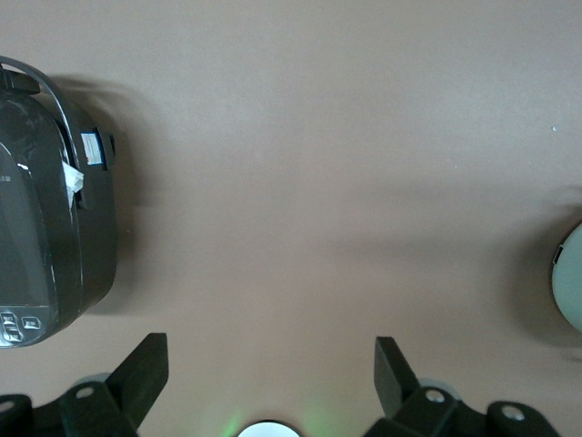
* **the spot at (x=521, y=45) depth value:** 535 mm.
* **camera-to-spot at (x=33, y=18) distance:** 551 mm.
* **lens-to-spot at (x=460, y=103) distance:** 556 mm.
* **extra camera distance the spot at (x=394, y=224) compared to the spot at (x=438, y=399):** 500 mm.
